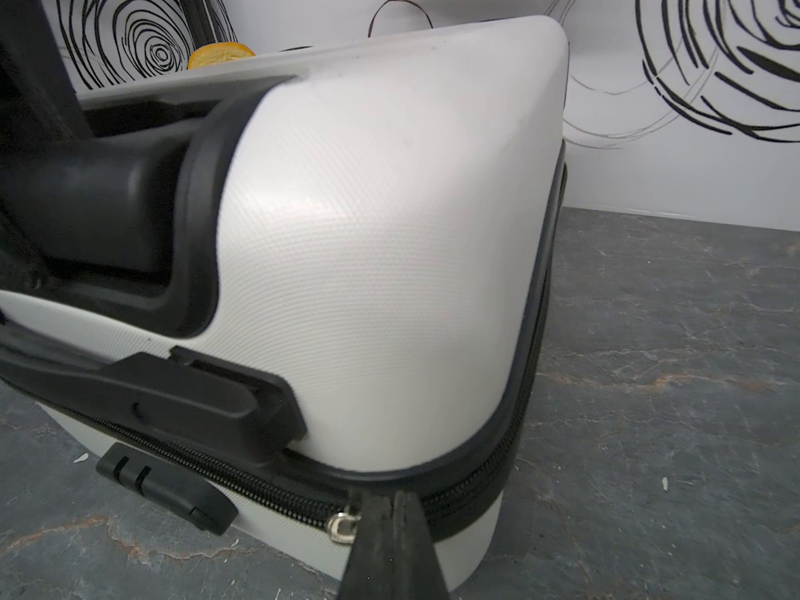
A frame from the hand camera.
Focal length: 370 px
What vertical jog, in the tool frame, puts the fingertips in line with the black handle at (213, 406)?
The gripper should go 2.4 cm up.
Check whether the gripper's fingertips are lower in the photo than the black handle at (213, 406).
Yes.
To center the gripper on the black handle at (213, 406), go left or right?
Going by the photo, left.
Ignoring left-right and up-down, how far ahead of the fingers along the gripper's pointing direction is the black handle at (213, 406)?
1.0 cm in the pointing direction.
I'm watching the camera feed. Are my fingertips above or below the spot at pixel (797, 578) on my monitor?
The fingertips appear above the spot at pixel (797, 578) in the picture.
